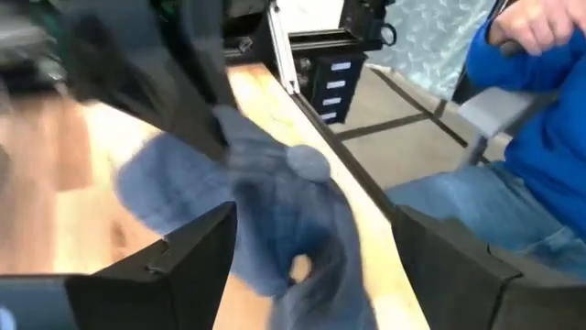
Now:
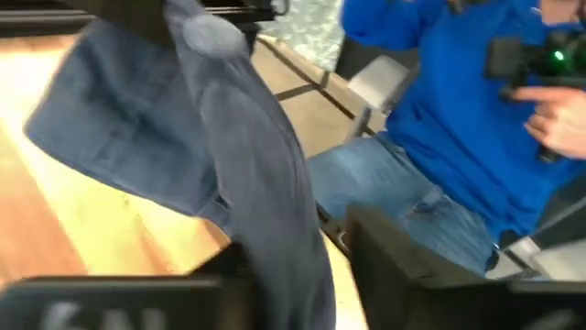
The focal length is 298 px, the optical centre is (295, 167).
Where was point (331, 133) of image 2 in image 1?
[443, 164]
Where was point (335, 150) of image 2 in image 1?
[439, 176]
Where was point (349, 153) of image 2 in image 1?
[454, 180]
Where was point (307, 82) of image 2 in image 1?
[419, 111]
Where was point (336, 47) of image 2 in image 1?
[455, 74]
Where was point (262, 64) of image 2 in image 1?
[369, 93]
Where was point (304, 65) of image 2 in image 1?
[418, 94]
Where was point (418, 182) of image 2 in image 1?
[541, 220]
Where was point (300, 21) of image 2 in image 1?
[417, 50]
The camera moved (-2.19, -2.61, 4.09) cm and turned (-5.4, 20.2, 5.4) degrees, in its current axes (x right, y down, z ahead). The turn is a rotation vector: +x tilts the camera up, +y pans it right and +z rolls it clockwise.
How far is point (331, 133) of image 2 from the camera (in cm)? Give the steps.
In image 1: (443, 164)
Lens distortion: small
With the camera's turn undone = (443, 164) rotated by (5.4, -20.2, -5.4) degrees = (326, 129)
Parallax in x = 326 - 331 = -5 px, too small to triangulate
Depth ≈ 180.8 cm
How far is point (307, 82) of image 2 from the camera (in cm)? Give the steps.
In image 1: (419, 111)
Lens distortion: small
With the camera's turn undone = (419, 111) rotated by (5.4, -20.2, -5.4) degrees = (302, 80)
Parallax in x = 302 - 307 = -5 px, too small to triangulate
Depth ≈ 211.0 cm
